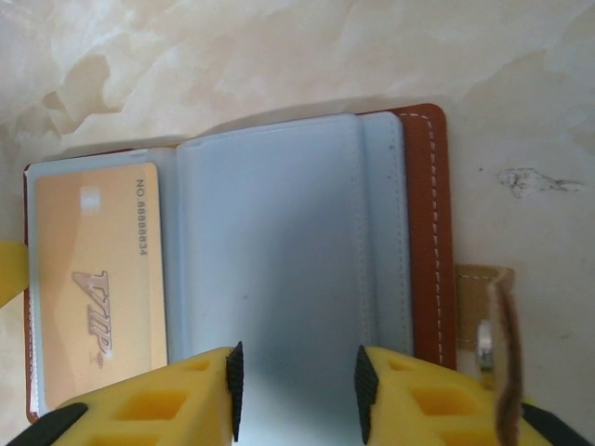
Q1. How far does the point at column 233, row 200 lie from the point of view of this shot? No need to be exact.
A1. 11 centimetres.

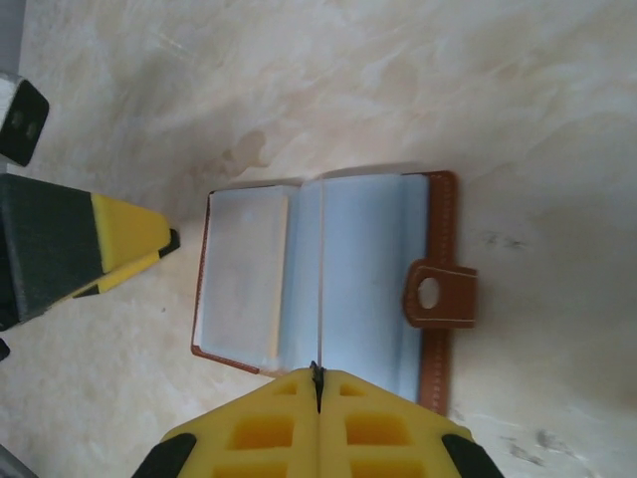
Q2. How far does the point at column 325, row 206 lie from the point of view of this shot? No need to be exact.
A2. 19 centimetres.

